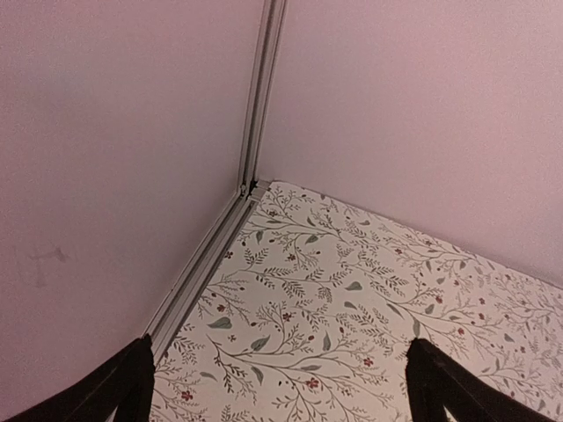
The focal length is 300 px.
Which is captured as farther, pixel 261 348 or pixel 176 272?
pixel 176 272

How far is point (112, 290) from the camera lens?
0.279 m

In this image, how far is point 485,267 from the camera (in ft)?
1.854

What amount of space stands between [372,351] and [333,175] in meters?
0.355

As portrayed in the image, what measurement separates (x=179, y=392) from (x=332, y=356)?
0.695 feet

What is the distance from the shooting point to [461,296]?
49.6 centimetres

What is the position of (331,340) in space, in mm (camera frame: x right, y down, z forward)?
(75, 193, 403)

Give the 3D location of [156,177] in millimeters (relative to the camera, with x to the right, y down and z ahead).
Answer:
(-135, -33, 310)

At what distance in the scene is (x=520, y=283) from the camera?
54.6 cm

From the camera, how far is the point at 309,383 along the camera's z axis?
350 mm

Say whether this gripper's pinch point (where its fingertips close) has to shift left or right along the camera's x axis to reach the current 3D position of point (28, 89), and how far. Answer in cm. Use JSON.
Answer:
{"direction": "left", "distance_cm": 14.4}

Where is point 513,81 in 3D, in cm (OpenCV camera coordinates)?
(40.2, -21.7, 37.6)

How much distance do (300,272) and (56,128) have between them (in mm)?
408

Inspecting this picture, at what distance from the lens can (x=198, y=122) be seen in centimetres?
36.8

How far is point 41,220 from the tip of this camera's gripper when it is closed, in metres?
0.185

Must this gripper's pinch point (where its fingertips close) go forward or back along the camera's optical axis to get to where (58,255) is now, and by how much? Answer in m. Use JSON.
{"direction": "forward", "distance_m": 0.095}

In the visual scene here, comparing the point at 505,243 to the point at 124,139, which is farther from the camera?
the point at 505,243

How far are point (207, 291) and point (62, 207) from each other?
0.924ft

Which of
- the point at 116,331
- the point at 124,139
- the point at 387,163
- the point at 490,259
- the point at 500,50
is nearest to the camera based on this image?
the point at 124,139

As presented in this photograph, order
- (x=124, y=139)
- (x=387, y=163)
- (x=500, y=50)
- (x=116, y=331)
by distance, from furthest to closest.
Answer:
(x=387, y=163), (x=500, y=50), (x=116, y=331), (x=124, y=139)

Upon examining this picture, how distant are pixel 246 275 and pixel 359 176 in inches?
11.96

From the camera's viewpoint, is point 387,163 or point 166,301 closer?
point 166,301

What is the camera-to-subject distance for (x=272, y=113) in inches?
22.37

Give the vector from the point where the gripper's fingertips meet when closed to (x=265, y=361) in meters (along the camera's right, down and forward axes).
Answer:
(-0.019, 0.154, 0.271)

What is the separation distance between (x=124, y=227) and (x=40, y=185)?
126 millimetres

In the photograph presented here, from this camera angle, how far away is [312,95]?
52.1 centimetres

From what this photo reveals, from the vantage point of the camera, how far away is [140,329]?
1.198ft
